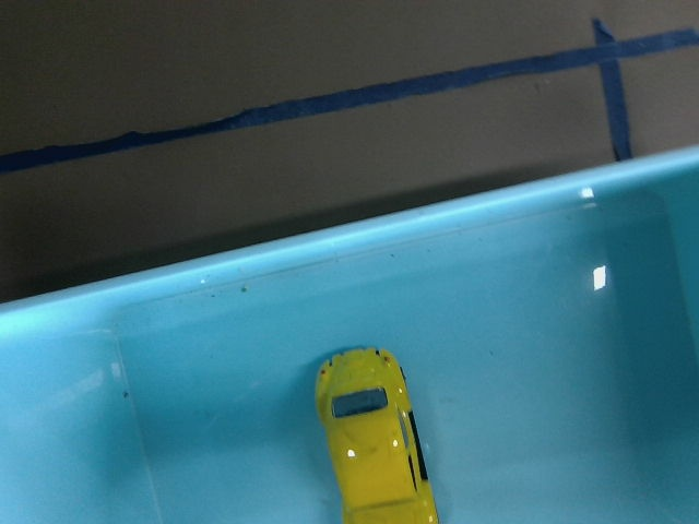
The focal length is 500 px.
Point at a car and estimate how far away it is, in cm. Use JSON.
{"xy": [363, 401], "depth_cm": 23.8}
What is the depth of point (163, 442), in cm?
27.9
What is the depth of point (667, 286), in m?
0.262
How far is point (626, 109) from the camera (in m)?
0.264
